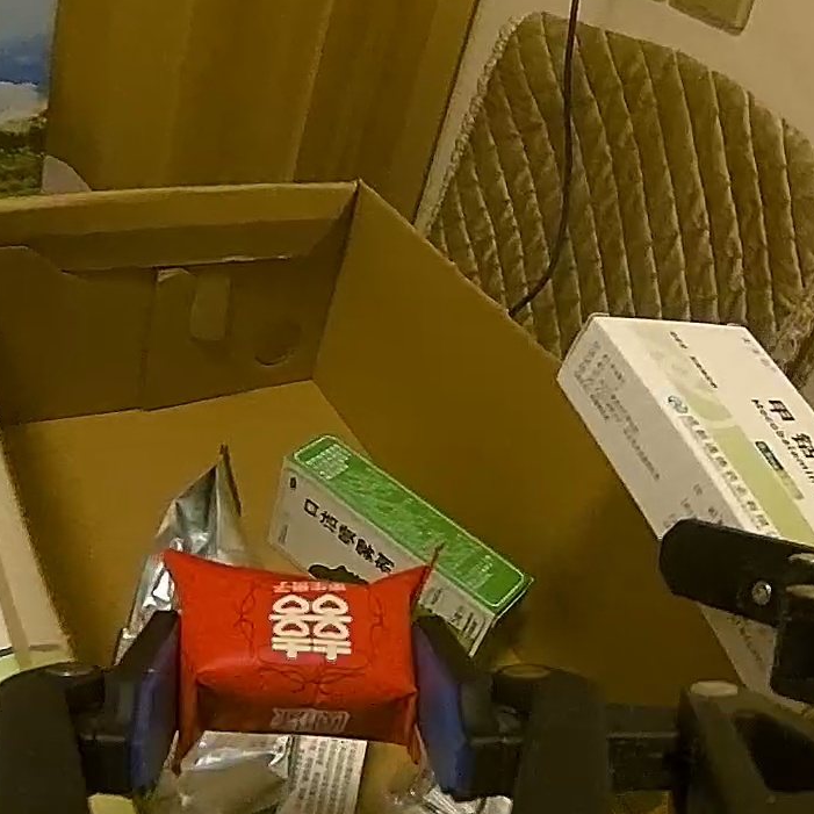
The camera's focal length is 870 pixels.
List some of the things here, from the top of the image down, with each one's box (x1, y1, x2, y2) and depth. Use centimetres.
cardboard box: [269, 437, 532, 653]; 36.5 cm
silver foil packet: [117, 446, 252, 658]; 31.2 cm

